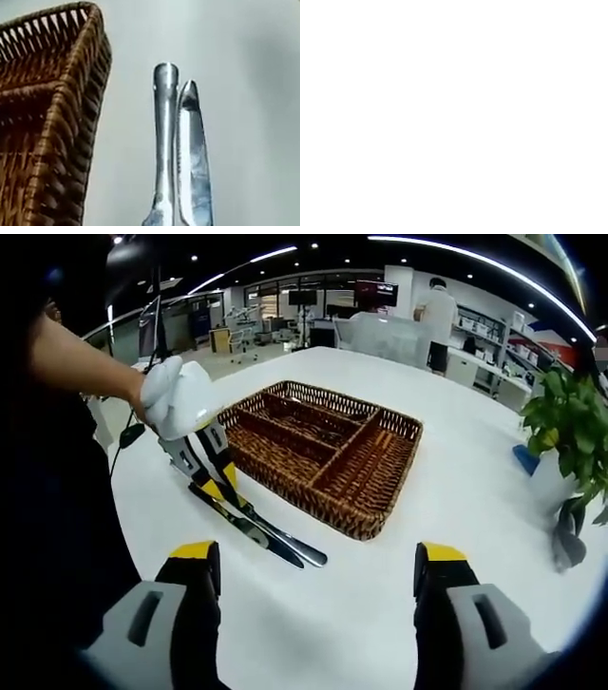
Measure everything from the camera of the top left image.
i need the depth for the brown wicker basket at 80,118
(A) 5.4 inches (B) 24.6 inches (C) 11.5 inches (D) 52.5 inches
(A)
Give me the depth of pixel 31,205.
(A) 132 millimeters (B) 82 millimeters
(B)
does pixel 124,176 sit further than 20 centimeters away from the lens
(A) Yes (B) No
(B)
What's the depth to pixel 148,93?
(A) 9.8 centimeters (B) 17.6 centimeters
(B)
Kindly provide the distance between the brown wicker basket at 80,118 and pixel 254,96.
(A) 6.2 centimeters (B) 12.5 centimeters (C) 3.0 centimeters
(B)
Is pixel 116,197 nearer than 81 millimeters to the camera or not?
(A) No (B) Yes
(A)
